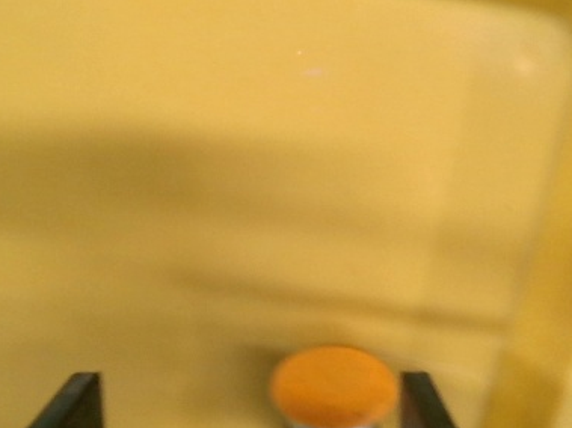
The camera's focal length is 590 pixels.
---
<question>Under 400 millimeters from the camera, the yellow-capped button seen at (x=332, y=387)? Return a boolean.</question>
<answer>true</answer>
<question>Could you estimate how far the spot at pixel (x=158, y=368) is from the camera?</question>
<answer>around 212 millimeters</answer>
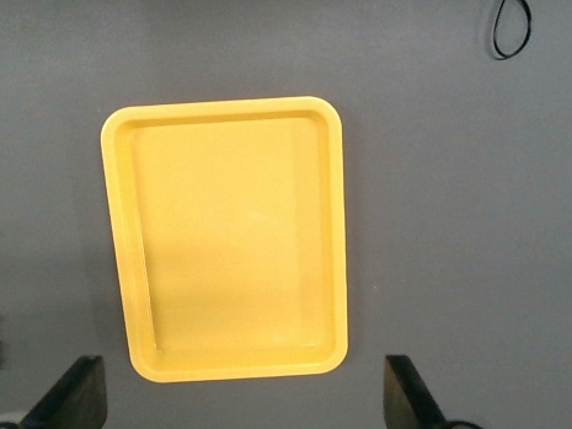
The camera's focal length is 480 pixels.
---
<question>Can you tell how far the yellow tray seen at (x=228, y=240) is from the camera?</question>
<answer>around 576 millimeters</answer>
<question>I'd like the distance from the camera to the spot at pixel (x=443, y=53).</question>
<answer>around 538 millimeters</answer>
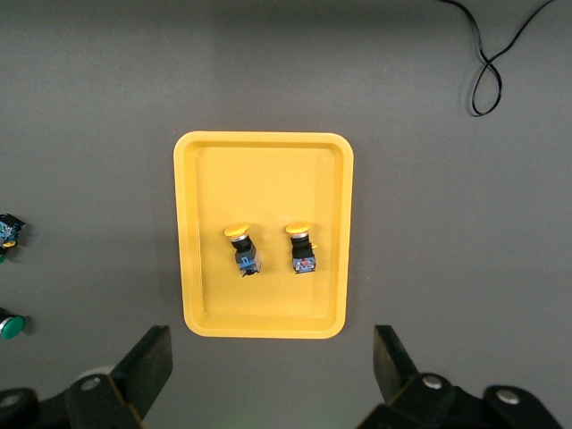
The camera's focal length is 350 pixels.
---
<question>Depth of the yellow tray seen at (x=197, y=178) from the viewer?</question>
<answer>around 548 millimeters</answer>
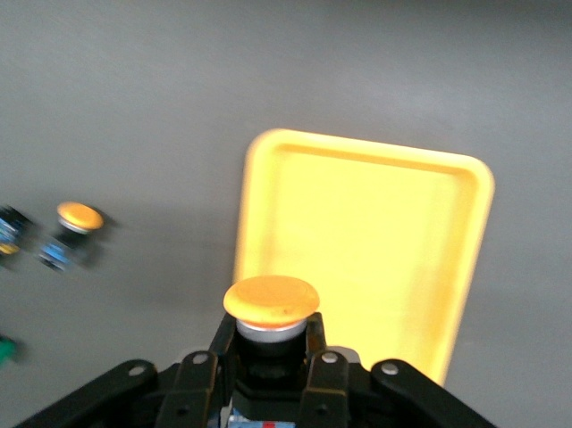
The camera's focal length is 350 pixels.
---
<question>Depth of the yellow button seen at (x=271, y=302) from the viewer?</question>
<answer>around 142 millimeters</answer>
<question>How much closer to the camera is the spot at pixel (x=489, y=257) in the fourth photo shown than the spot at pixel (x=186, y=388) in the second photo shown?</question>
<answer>198 millimeters</answer>
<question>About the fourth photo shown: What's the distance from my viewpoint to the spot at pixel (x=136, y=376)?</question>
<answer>around 107 millimeters</answer>
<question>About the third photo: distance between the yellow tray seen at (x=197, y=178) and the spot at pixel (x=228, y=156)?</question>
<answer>around 61 millimeters</answer>
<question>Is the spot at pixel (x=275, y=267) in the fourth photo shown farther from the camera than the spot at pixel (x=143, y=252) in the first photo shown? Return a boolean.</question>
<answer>true</answer>
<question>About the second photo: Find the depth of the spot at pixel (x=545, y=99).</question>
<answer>around 555 millimeters</answer>
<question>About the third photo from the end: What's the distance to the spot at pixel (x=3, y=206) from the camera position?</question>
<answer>around 559 millimeters</answer>
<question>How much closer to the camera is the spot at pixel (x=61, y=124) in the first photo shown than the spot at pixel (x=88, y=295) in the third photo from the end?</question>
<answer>399 millimeters</answer>
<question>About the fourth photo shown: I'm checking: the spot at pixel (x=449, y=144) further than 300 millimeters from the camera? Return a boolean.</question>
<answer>true</answer>
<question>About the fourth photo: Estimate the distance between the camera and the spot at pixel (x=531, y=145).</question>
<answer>around 393 millimeters</answer>
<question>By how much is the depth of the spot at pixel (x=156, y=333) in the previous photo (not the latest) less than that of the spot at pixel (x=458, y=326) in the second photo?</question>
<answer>476 millimeters</answer>
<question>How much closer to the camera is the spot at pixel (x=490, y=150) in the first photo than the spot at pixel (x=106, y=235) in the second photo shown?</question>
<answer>387 millimeters</answer>
